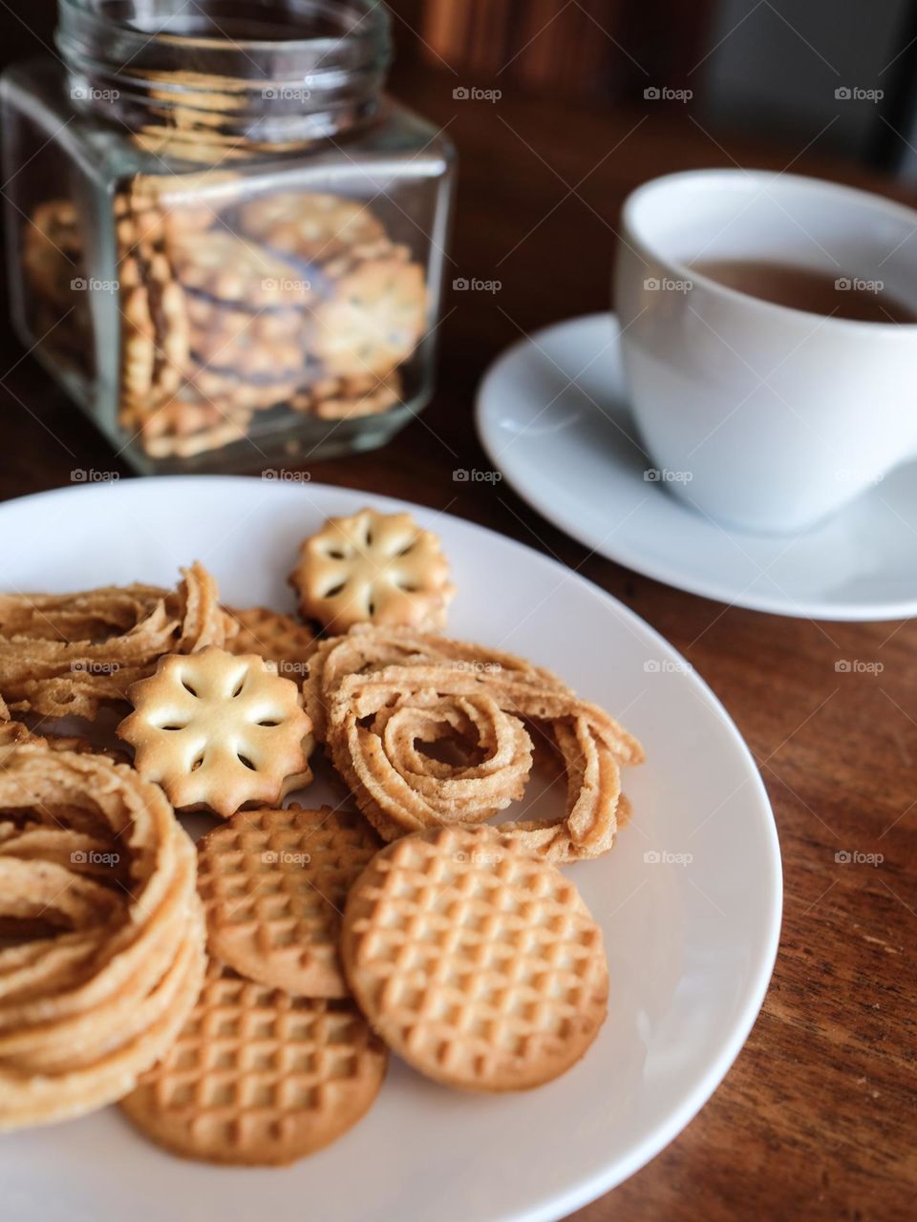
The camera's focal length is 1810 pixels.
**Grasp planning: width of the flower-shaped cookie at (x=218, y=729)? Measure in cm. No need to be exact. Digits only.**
4

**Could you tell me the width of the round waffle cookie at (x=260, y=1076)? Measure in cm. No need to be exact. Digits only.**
5

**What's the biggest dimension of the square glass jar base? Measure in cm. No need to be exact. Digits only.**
8

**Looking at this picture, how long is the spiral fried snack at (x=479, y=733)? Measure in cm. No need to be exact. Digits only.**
8

